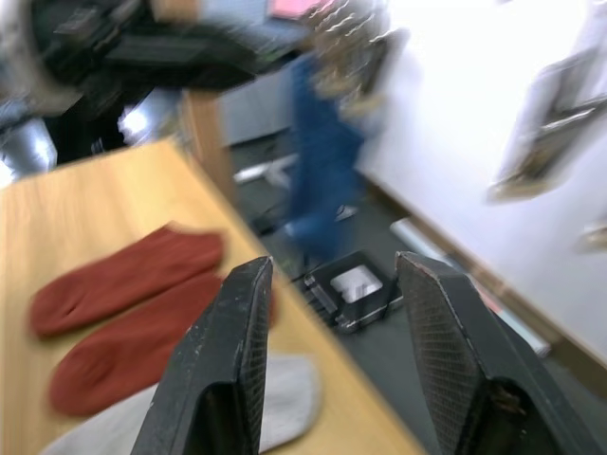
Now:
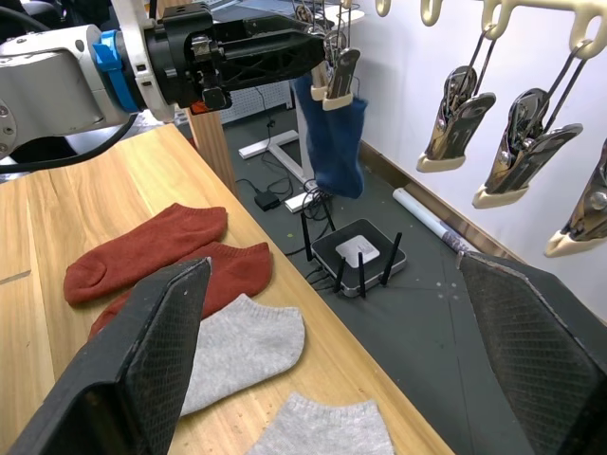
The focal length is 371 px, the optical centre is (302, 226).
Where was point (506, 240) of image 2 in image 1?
[512, 279]
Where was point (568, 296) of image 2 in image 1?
on the gripper
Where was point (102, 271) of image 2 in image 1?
[77, 299]
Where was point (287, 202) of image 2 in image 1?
[286, 227]
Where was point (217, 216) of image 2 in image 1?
[214, 242]
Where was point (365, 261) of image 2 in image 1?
[365, 294]
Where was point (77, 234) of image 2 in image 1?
[53, 254]
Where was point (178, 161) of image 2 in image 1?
[174, 179]
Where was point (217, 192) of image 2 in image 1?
[216, 215]
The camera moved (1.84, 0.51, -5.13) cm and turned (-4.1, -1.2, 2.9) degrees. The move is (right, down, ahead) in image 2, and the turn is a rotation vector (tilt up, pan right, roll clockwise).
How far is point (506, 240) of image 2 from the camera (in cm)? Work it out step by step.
Same point in image 1: (512, 279)
Lens distortion: small
Without the rotation = (512, 279) rotated by (4.1, 1.2, -2.9) degrees = (523, 242)
Disparity in x = 523 - 506 = 17 px
Pixels from centre = 523 - 302 = 221 px
Depth = (focal length · move right - pixels from centre · move ahead) / disparity = (371 · 1.84 - 221 · (-5.13)) / 17 = (682.64 - (-1133.73)) / 17 = 1816.37 / 17 = 106.8 cm
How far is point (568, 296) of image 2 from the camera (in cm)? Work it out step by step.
Same point in image 1: it moves with the camera, so can't triangulate
Estimated depth ≈ 7.1 cm
